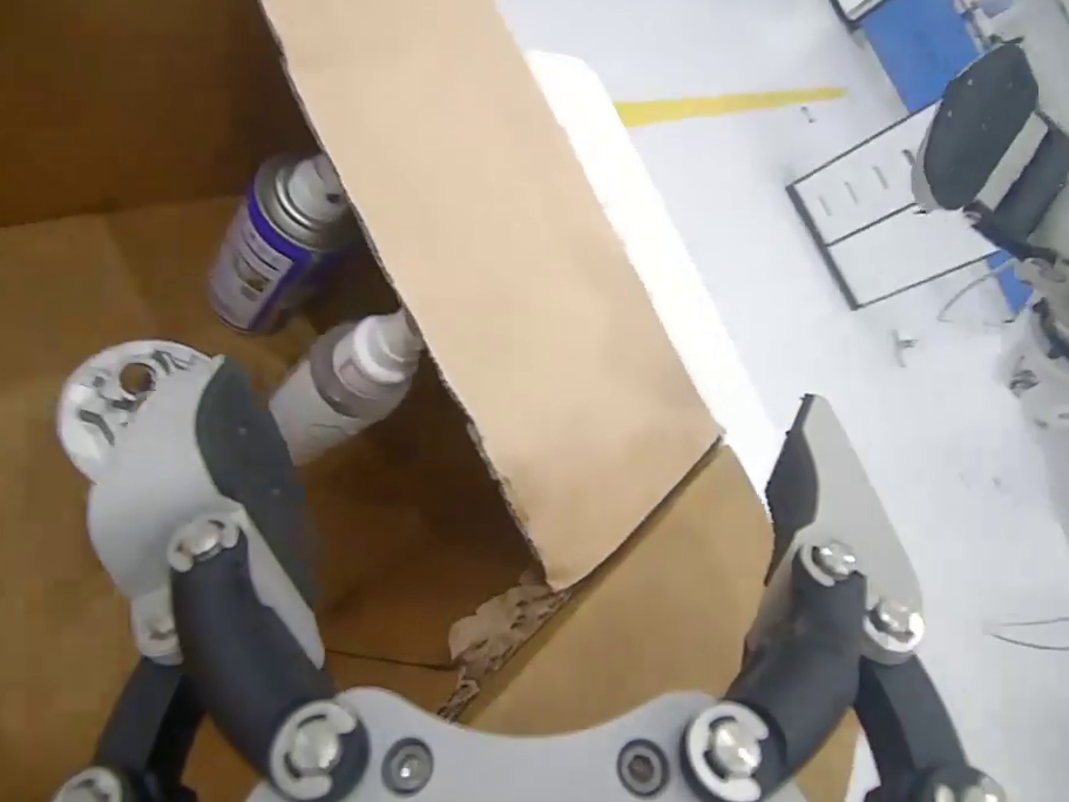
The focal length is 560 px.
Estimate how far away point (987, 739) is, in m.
2.276
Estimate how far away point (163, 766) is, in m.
0.073
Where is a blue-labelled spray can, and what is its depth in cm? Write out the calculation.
Location: (279, 244)
Endpoints: (238, 208), (318, 278)
Apparent size = sqrt((318 - 238)^2 + (278 - 208)^2) = 106 px
Actual size ≈ 4.0 cm
Distance from the camera = focal length * actual size / apparent size = 560 * 4.0 / 106 = 21.1 cm
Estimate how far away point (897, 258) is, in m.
2.629
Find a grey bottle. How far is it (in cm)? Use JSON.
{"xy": [342, 388], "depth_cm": 20.2}
